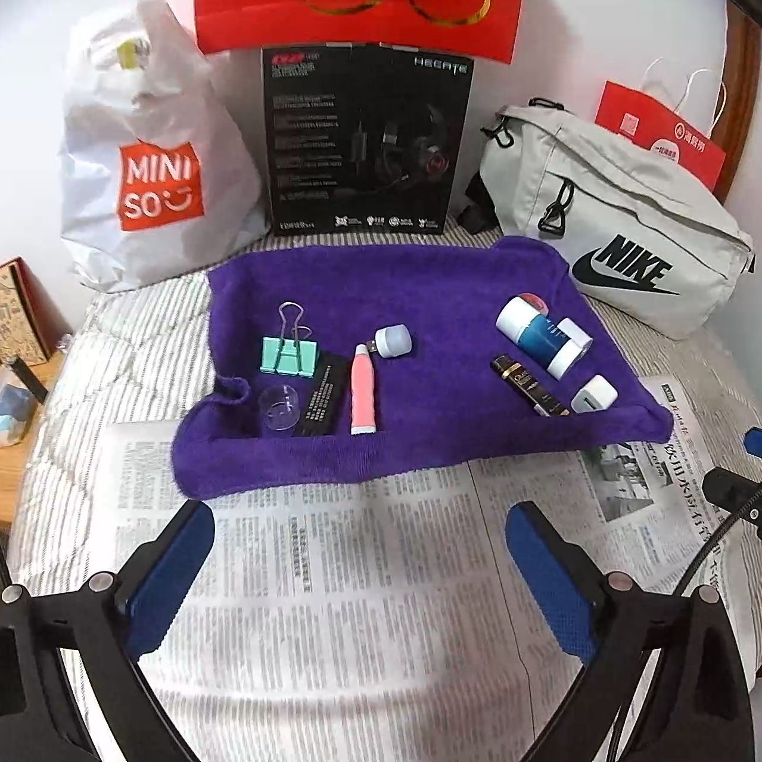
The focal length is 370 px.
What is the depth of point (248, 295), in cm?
29.9
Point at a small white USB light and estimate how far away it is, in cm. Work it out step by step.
Pixel: (394, 339)
Edges: (367, 347), (411, 338)
Apparent size = √((411 - 367)² + (347 - 338)²) = 45 px
True size ≈ 3.6 cm
Distance = focal length × true size / apparent size = 370 × 3.6 / 45 = 29.6 cm
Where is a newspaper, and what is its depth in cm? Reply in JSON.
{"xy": [354, 584], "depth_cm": 19.4}
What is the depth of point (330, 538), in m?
0.210
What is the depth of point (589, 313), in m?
0.297
